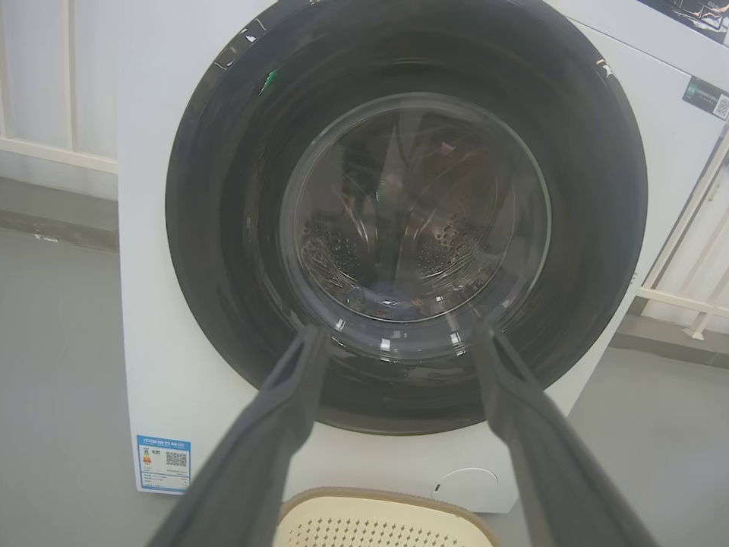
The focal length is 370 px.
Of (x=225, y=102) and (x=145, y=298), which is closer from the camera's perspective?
(x=225, y=102)

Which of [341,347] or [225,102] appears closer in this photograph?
[225,102]

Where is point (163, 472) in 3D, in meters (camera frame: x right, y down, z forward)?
(-0.258, 0.257, 0.508)

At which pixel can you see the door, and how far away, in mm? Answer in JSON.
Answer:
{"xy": [228, 229], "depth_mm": 357}

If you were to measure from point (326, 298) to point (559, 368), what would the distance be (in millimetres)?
283

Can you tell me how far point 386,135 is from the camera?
0.356 metres

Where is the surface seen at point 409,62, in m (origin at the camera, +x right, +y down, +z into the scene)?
(0.037, -0.174, 0.298)

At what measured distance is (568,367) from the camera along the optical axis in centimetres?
41.3

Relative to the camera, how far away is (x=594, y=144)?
0.316m

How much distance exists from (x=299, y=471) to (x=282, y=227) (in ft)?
1.105

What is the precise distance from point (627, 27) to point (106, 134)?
1.106 metres

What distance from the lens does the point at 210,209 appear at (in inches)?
13.35

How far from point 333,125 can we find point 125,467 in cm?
56.6

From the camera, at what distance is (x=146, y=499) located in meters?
0.531

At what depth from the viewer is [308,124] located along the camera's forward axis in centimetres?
33.2

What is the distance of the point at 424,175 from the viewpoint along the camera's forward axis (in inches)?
14.97

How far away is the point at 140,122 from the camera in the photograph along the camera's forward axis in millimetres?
337
